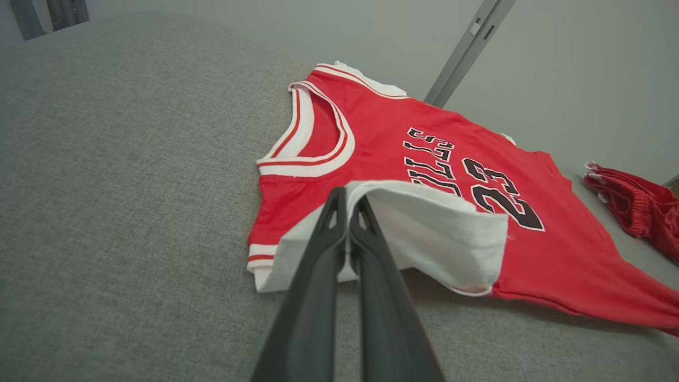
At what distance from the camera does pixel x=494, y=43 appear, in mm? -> Approximately 617 mm
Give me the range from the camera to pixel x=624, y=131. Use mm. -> Approximately 750 mm
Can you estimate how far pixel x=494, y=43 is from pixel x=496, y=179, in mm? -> Approximately 506 mm
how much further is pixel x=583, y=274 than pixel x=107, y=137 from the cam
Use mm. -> Approximately 58 mm
